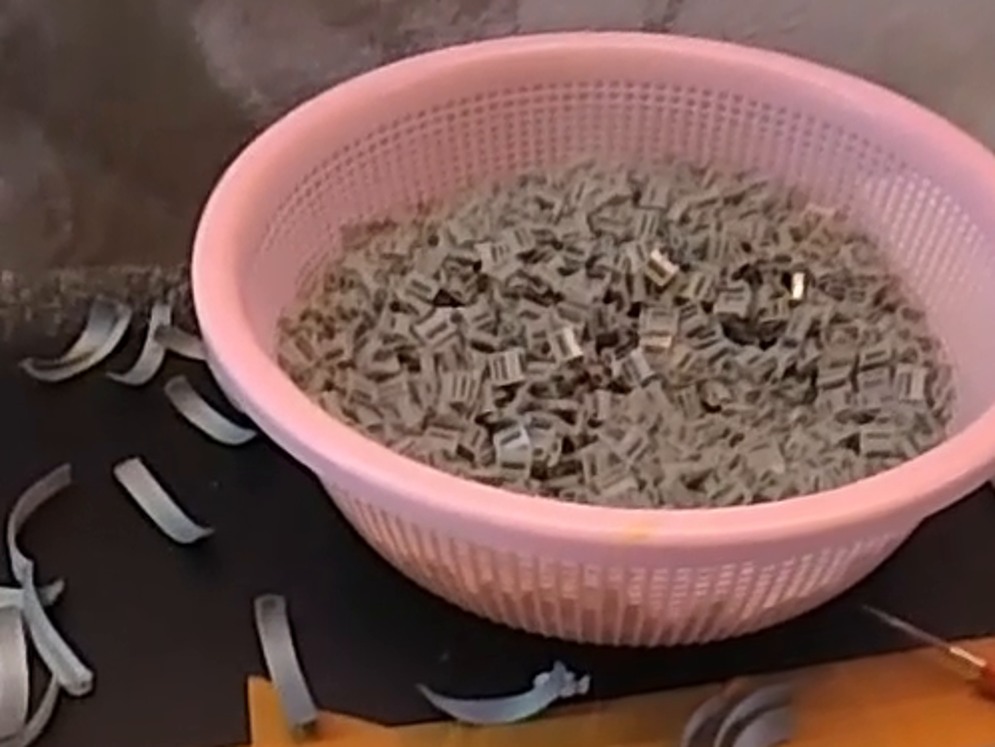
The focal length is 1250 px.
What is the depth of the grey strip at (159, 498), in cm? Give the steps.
Edges: (118, 463), (198, 541)
True size ≈ 3.9 cm
Size in pixels = √((198 − 118)² + (541 − 463)²) = 112 px
Depth = focal length × true size / size in pixels = 1250 × 3.9 / 112 = 43.5 cm
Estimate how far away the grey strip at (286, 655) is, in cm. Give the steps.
Edges: (264, 594), (304, 734)
True size ≈ 4.6 cm
Size in pixels = √((304 − 264)² + (734 − 594)²) = 146 px
Depth = focal length × true size / size in pixels = 1250 × 4.6 / 146 = 39.4 cm
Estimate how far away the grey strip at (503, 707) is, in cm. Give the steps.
Edges: (432, 705), (590, 678)
True size ≈ 5.0 cm
Size in pixels = √((590 − 432)² + (705 − 678)²) = 160 px
Depth = focal length × true size / size in pixels = 1250 × 5.0 / 160 = 39.1 cm
